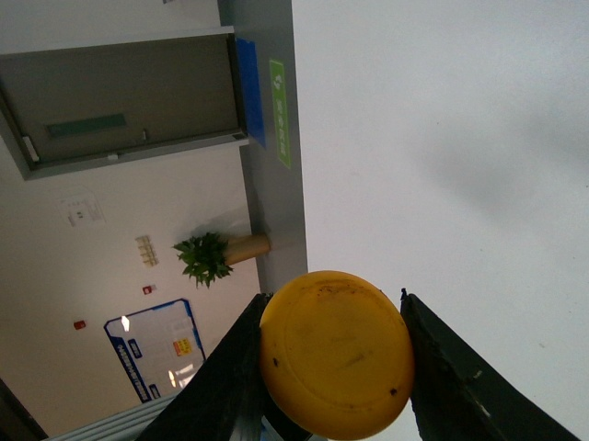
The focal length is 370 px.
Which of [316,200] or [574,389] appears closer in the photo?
[574,389]

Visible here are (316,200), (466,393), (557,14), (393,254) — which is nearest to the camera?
(466,393)

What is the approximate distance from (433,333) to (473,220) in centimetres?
15.8

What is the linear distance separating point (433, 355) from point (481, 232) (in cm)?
15.8

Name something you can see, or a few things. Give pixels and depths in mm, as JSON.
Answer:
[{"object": "yellow button", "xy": [337, 353], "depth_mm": 77}]

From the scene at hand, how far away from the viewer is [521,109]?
171 mm

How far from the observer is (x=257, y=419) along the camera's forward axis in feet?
0.282

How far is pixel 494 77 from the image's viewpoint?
0.179m

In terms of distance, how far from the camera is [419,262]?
10.98 inches

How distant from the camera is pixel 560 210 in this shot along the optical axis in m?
0.167

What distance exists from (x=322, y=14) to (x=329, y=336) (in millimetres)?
311

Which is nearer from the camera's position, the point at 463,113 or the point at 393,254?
the point at 463,113

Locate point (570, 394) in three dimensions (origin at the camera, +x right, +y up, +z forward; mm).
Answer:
(143, -88, 189)

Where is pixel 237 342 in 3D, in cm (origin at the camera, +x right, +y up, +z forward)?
(-1.2, -2.5, 7.7)

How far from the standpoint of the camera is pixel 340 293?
0.085 m

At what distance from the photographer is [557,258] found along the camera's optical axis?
0.175 meters

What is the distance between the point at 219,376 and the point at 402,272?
25.8 cm

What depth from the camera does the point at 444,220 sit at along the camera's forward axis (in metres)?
0.242
